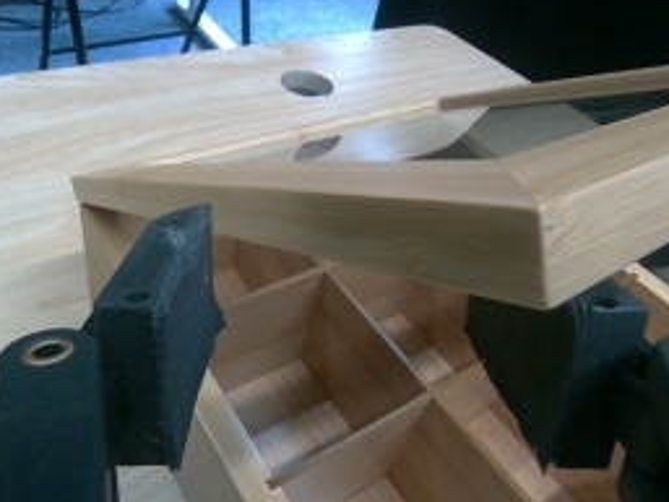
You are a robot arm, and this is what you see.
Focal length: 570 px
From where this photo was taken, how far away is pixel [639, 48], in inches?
49.1
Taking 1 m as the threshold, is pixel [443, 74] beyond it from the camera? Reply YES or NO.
NO.
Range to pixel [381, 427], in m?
0.200
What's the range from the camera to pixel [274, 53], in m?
0.548
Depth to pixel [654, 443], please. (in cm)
7.2
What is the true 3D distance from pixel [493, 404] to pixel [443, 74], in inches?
15.7
